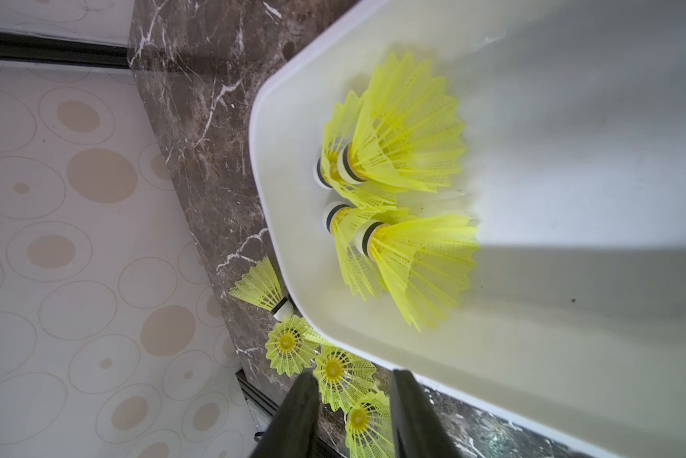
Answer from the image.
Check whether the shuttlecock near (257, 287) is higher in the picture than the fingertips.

Yes.

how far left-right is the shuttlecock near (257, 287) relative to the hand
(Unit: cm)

Left: 12.4 centimeters.

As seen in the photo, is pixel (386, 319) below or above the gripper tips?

Above.

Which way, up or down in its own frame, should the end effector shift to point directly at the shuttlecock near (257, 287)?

Down.

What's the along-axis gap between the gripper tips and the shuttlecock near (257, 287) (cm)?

20.6 centimeters.

